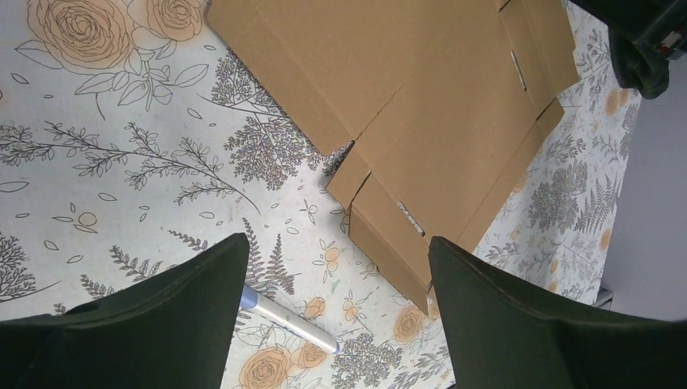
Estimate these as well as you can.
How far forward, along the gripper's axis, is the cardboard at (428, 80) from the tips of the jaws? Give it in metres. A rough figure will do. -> 0.18 metres.
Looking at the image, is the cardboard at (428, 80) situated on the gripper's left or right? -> Right.
